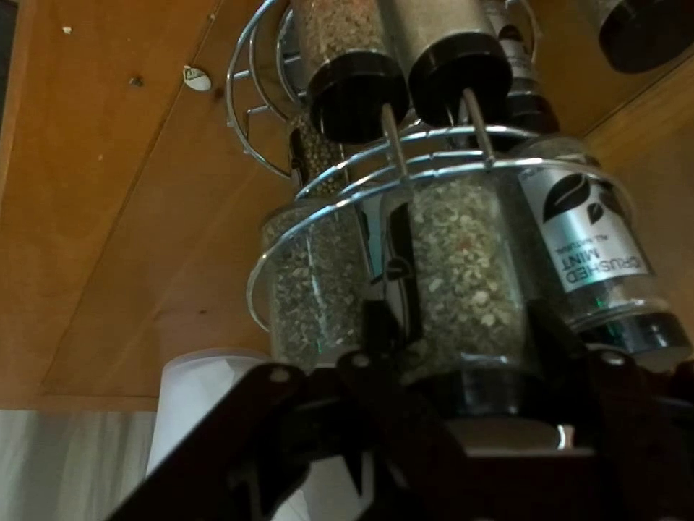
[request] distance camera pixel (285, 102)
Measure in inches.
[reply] 13.6 in
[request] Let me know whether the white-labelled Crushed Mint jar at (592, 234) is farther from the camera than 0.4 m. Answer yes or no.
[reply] no
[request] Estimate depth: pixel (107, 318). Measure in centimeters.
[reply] 56.9 cm
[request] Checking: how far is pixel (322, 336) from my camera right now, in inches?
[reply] 7.6 in
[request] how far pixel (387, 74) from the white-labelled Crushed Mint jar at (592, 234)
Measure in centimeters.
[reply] 10.1 cm
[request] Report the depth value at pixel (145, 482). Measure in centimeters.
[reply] 8.8 cm
